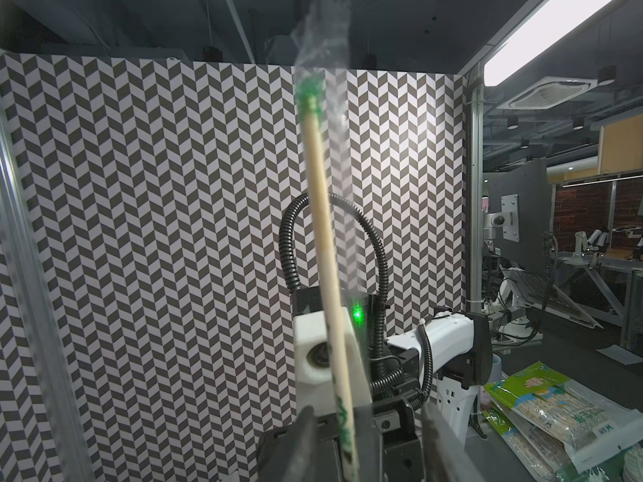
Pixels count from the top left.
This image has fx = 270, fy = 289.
So how far away from us is the spot at pixel (41,383) in this picture? Give it in metres. Number only.
0.57
Depth to the spot at pixel (185,408), please. Give it in metres. Number only.
0.63
How far off is the spot at pixel (80,347) from whoever took this picture? Give it in metres. Number only.
0.61
Check whether the distance from the camera to the spot at pixel (183,275) is below 1 meter. Reply YES or NO.
YES.
What's the length of the vector from the spot at pixel (185,408) to the spot at pixel (183,275)? Give it in metres. Number only.
0.29
Taking depth into account, what's the distance between the spot at pixel (145,78) and the spot at pixel (35,327)? Give it in metres. Number only.
0.48
What is the depth value of the spot at pixel (35,327)? Give it in metres. Number only.
0.56
Estimate depth: the spot at pixel (145,78). Give it in metres. Number only.
0.58
